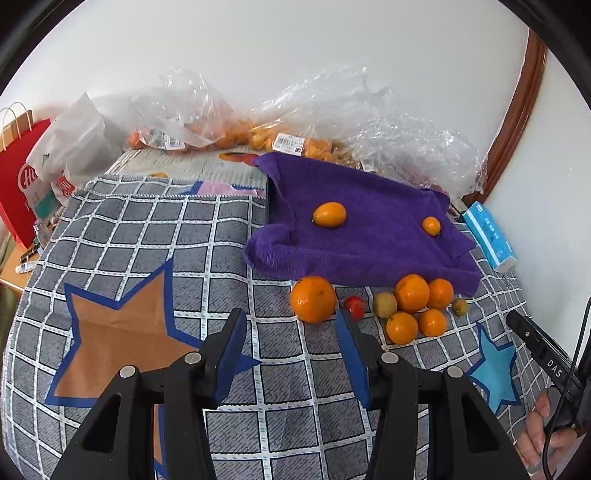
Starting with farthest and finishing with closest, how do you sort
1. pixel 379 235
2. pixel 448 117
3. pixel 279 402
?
1. pixel 448 117
2. pixel 379 235
3. pixel 279 402

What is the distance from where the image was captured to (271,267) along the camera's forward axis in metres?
0.209

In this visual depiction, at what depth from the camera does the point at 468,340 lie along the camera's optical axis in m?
0.215

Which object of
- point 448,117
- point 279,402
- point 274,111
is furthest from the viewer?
point 448,117

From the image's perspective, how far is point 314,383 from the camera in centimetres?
15.1

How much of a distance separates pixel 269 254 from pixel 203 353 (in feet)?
0.442

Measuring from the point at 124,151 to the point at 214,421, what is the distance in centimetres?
46.2

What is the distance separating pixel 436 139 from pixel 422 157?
0.235 feet

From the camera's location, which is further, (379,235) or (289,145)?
(289,145)

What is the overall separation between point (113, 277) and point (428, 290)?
32.3 centimetres

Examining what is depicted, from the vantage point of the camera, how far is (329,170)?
0.358m

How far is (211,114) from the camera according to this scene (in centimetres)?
26.7

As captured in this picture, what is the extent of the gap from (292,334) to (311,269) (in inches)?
2.49

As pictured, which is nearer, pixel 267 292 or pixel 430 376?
pixel 430 376

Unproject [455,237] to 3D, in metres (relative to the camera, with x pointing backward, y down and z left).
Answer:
(-0.325, -0.009, -0.274)

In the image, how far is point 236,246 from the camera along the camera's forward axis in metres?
0.226

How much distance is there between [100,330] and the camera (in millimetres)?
127

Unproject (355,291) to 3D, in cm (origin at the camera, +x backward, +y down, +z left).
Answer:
(-23.2, 5.4, -6.4)

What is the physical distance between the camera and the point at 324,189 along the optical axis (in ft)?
1.154

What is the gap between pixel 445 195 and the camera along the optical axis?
40.4 cm

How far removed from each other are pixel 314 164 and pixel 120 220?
0.950 feet

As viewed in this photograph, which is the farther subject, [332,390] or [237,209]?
[237,209]

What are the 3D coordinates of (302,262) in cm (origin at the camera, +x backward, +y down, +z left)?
(-20.7, 2.0, -0.6)
